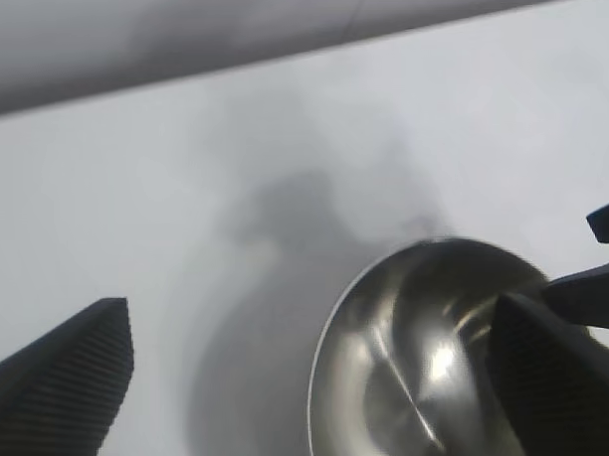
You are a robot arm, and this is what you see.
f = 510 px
the point at (112, 81)-the point at (233, 199) closer to camera: The point at (233, 199).
the point at (113, 114) distance to camera: 41 cm.
distance camera to the point at (334, 171): 44 cm.
the point at (457, 210) distance from lens: 46 cm.
the point at (279, 327) distance from viewpoint: 40 cm.
sensor-to-point at (285, 40) distance: 55 cm.
Distance (the point at (113, 114), the point at (279, 327)): 21 cm.
Euclidean the point at (233, 199)–the point at (112, 81): 20 cm.
